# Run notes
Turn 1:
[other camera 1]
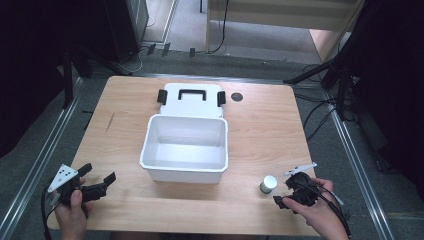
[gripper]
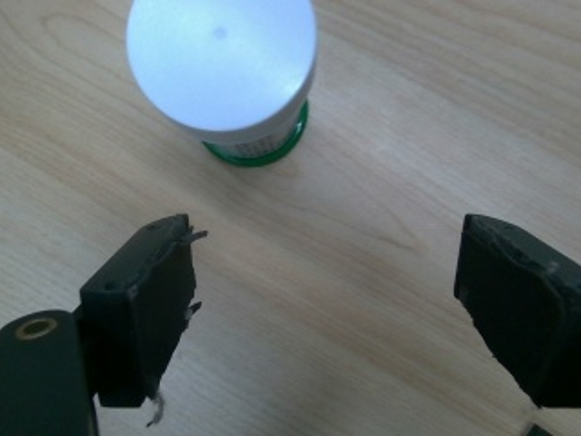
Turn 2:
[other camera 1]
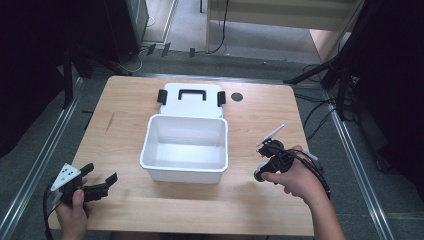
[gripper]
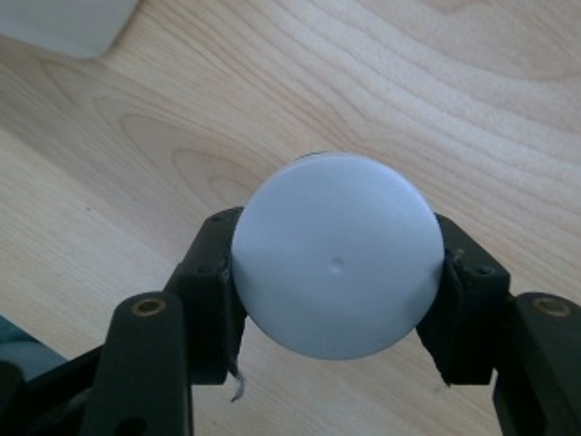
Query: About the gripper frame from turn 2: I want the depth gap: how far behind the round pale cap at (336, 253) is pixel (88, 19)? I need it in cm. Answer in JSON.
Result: {"estimate_cm": 8.3}
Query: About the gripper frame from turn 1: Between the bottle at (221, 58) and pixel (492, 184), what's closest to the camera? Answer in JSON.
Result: {"estimate": "bottle at (221, 58)"}
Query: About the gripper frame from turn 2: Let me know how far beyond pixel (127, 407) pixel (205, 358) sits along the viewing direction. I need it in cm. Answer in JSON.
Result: {"estimate_cm": 2.9}
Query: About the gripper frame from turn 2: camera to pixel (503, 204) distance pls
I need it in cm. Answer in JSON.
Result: {"estimate_cm": 17.4}
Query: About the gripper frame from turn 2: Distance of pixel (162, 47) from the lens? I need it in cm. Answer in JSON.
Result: {"estimate_cm": 17.7}
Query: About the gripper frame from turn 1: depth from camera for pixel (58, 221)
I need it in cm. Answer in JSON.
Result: {"estimate_cm": 13.7}
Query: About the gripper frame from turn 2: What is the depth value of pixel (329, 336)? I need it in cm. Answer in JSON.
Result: {"estimate_cm": 8.5}
